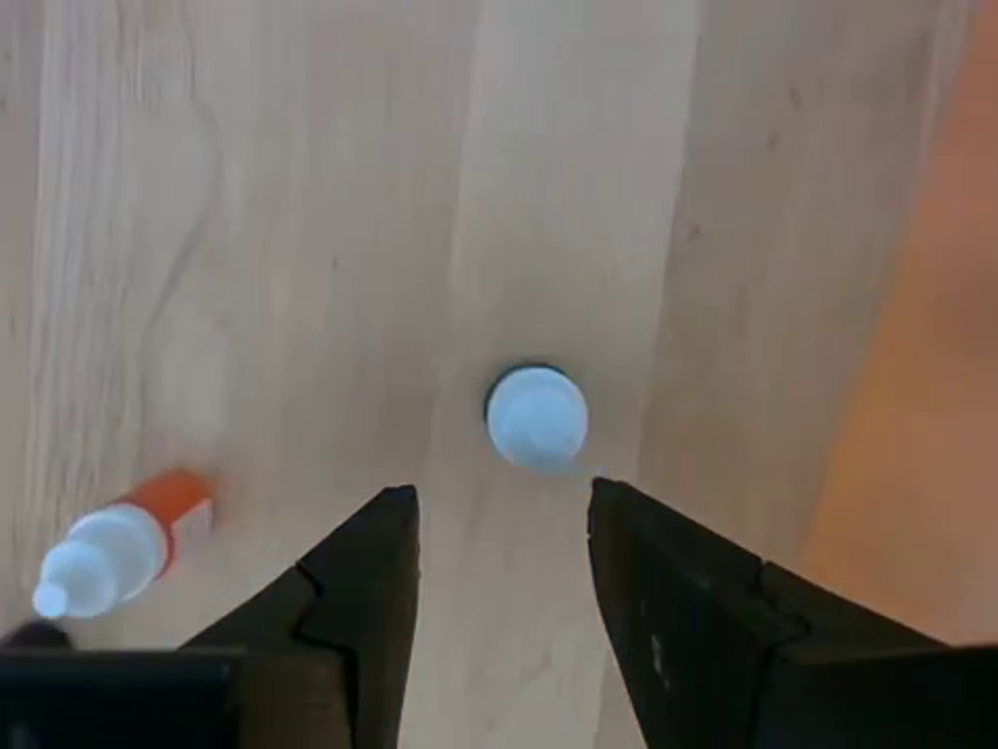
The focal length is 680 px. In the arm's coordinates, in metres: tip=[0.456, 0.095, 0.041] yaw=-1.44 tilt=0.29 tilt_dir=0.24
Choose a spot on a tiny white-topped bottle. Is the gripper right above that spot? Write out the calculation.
Tiny white-topped bottle: at (535, 419)
Spot straight below the gripper: (488, 457)
Error right in the image: about 0.008 m
Error up in the image: about 0.010 m
Image right, in the arm's axes = (cos(yaw), sin(yaw)) = (cos(-1.44), sin(-1.44)) = (0.130, -0.991)
Image up, in the arm's axes = (-sin(yaw), cos(yaw)) = (0.991, 0.130)
Move = error right * image right + error up * image up = 0.008 * (0.130, -0.991) + 0.010 * (0.991, 0.130) = (0.011, -0.007) m
Target = tip + move = (0.456, 0.095) + (0.011, -0.007) = (0.467, 0.088) m
Distance to move = sqrt(0.011^2 + (-0.007)^2) = 0.013 m
Lined up (within 0.02 m)? 0.013 < 0.02, so yes
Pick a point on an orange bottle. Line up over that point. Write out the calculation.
Orange bottle: at (121, 550)
Spot straight below the gripper: (488, 457)
Error right in the image: about -0.066 m
Error up in the image: about -0.011 m
Image right, in the arm's axes = (cos(yaw), sin(yaw)) = (cos(-1.44), sin(-1.44)) = (0.130, -0.991)
Image up, in the arm's axes = (-sin(yaw), cos(yaw)) = (0.991, 0.130)
Move = error right * image right + error up * image up = -0.066 * (0.130, -0.991) + (-0.011) * (0.991, 0.130) = (-0.019, 0.064) m
Target = tip + move = (0.456, 0.095) + (-0.019, 0.064) = (0.437, 0.159) m
Distance to move = sqrt((-0.019)^2 + 0.064^2) = 0.067 m
Lined up before the move (within 0.02 m)? 0.067 >= 0.02, so no
